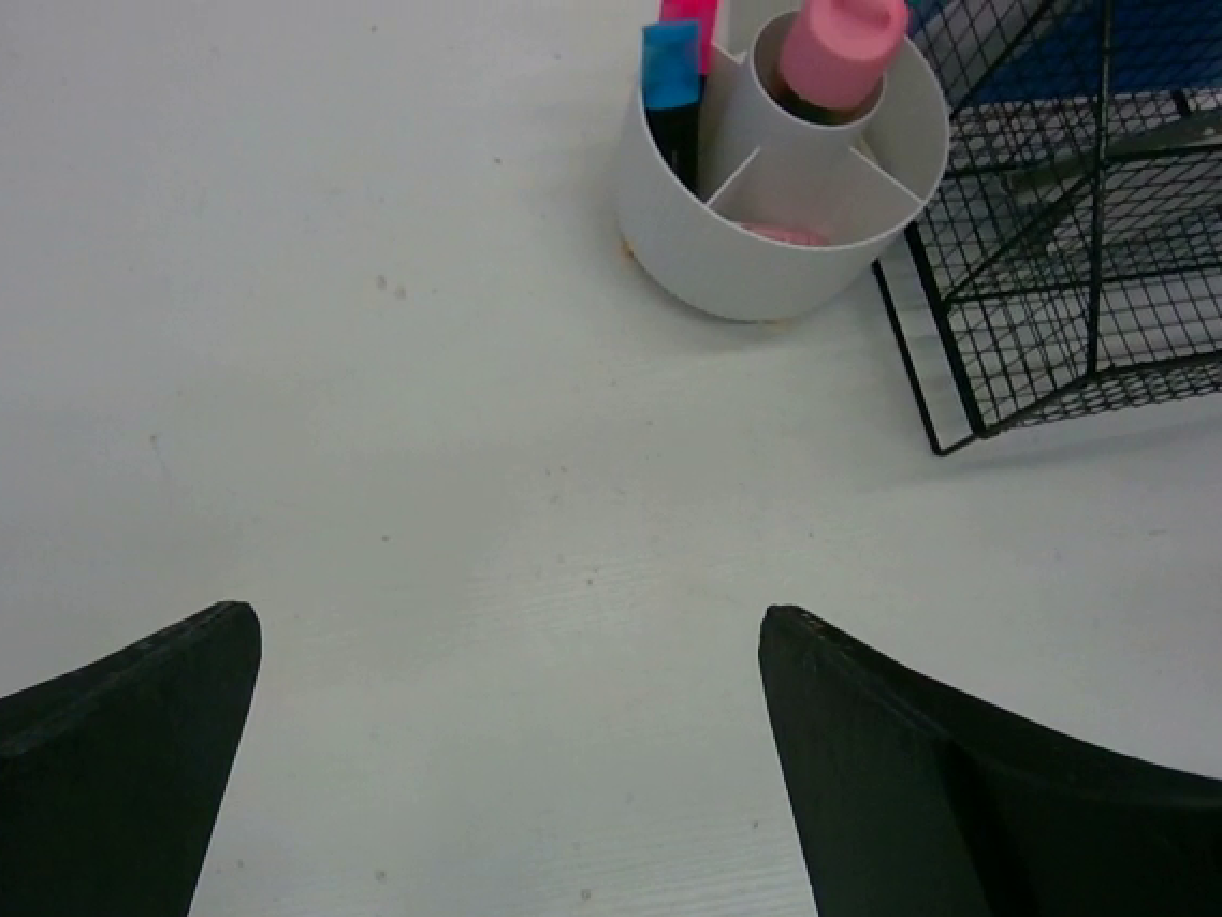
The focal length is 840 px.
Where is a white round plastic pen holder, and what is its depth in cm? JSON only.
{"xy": [776, 170], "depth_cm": 37.9}
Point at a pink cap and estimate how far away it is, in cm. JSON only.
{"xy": [842, 44], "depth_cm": 32.1}
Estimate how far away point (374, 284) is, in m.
0.440
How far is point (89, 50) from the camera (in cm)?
45.5
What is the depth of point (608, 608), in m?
0.412
